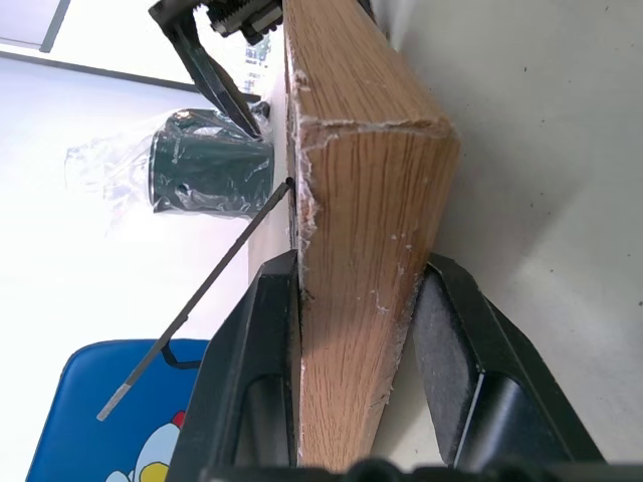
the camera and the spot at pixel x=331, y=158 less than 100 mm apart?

Yep

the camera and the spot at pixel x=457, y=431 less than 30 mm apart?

Nope

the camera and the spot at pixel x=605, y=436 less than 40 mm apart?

Nope

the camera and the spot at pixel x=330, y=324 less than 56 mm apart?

Nope

